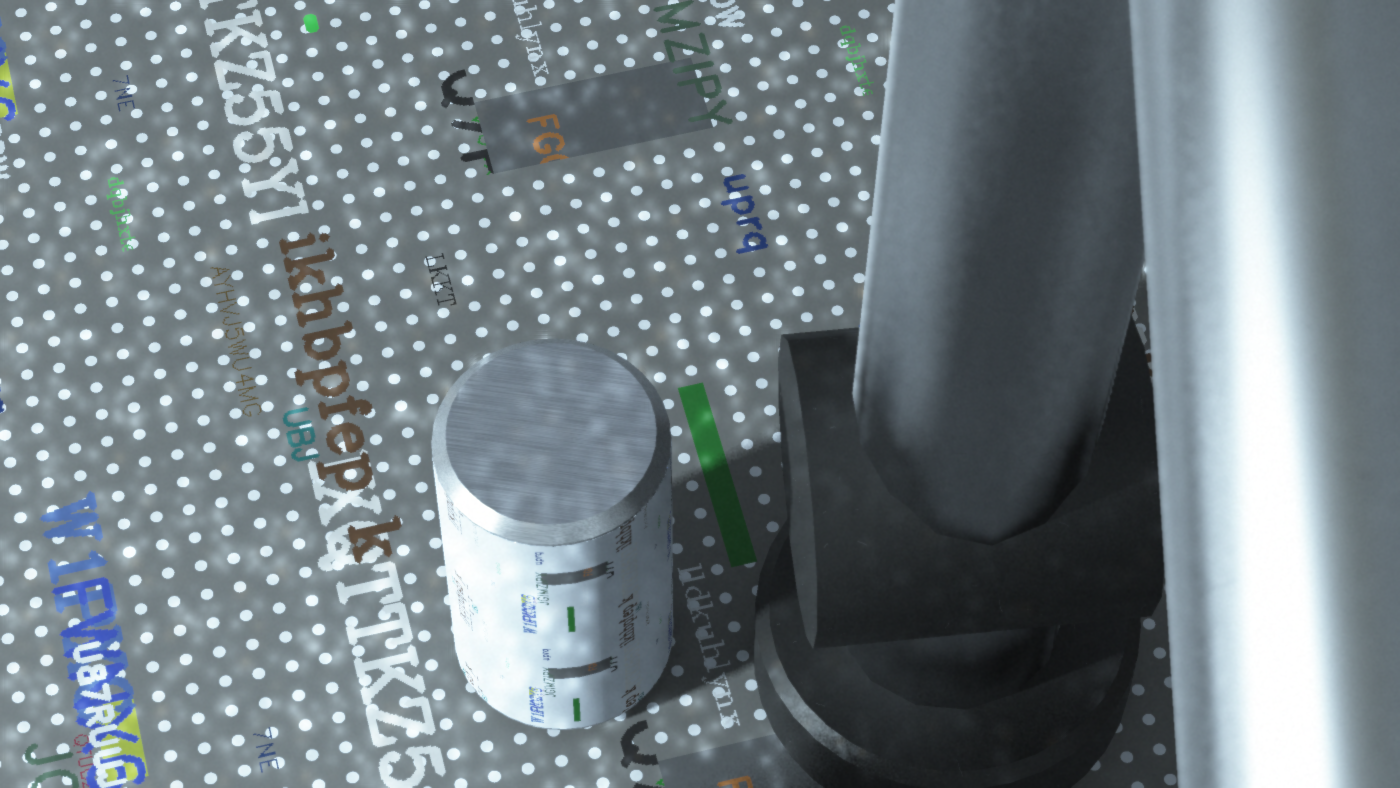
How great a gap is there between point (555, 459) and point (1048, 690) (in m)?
0.17

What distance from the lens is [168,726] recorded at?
3.518 ft

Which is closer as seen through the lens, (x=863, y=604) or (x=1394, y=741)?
(x=1394, y=741)

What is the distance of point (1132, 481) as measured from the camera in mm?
947

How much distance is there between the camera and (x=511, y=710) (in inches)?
41.89

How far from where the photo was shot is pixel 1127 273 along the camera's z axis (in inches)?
33.12

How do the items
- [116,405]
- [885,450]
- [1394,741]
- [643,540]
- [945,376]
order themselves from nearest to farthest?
1. [1394,741]
2. [945,376]
3. [885,450]
4. [643,540]
5. [116,405]

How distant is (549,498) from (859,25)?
296mm

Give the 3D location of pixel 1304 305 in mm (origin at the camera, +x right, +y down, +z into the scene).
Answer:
(73, -11, 431)

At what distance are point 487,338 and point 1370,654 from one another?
0.73 meters

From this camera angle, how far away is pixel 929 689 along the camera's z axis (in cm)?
102.8

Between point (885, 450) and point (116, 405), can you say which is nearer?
point (885, 450)

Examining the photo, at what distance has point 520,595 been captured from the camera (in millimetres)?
997

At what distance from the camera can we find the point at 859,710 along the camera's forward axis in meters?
1.04

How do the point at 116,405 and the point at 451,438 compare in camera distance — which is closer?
the point at 451,438

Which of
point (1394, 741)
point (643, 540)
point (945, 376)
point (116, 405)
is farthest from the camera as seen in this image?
point (116, 405)

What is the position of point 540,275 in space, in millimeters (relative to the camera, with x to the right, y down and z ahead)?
(-51, -38, 1156)

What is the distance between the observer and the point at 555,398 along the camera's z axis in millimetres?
989

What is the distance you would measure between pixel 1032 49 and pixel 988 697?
0.34 m

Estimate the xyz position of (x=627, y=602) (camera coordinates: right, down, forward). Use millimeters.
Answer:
(-20, 59, 1014)

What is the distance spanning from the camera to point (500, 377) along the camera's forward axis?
3.258 ft

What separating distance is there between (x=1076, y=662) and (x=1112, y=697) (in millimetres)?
15

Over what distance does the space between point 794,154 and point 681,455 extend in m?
0.12
